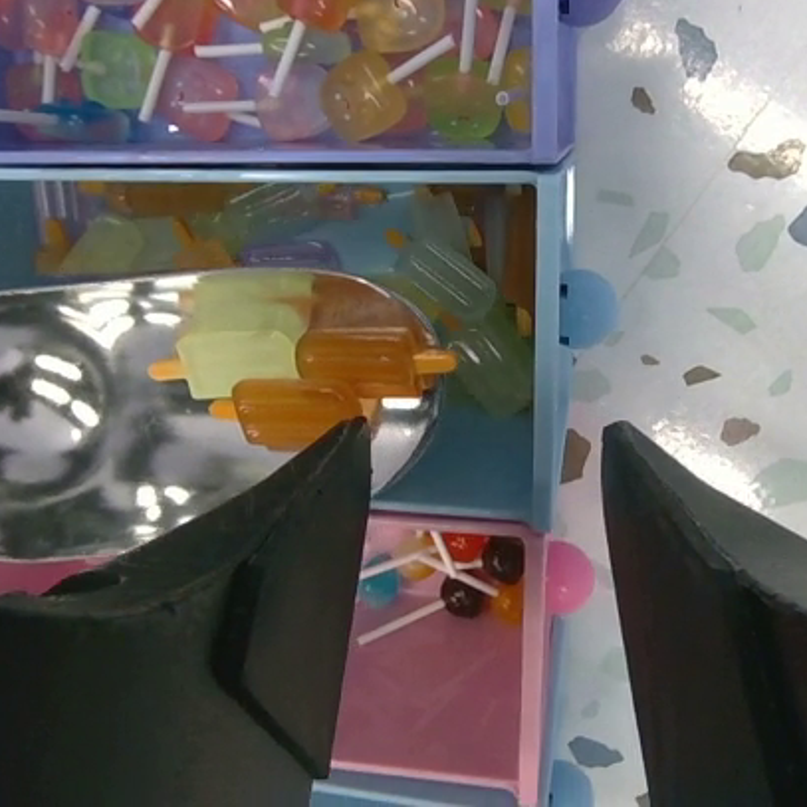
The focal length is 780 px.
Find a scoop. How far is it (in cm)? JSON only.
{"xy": [8, 421], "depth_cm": 16.3}
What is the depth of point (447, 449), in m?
0.197
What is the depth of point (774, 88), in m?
0.200
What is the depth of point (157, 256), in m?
0.228
